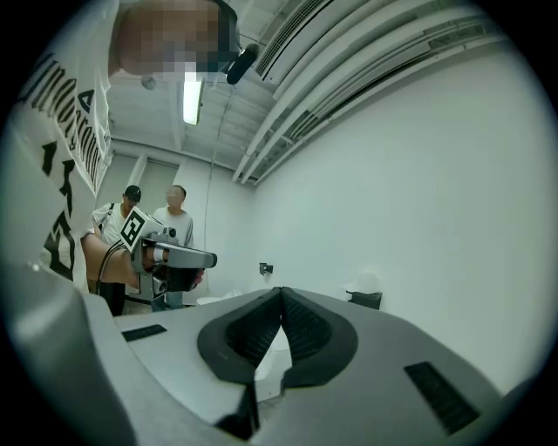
Q1. What's the depth to pixel [341, 176]?
A1. about 0.90 meters

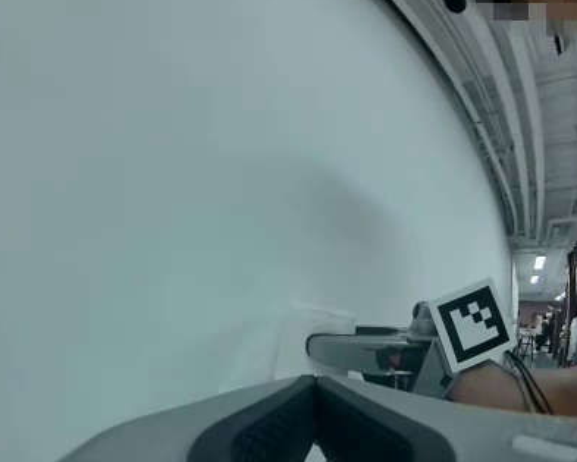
Q2. What's the depth to pixel [216, 229]?
A2. about 0.25 meters

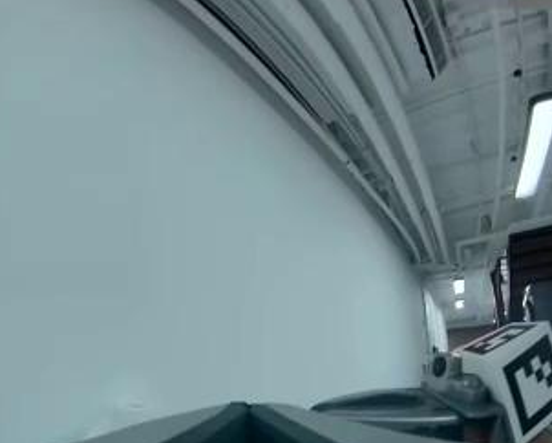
Q3. What's the depth to pixel [271, 30]?
A3. about 1.13 meters

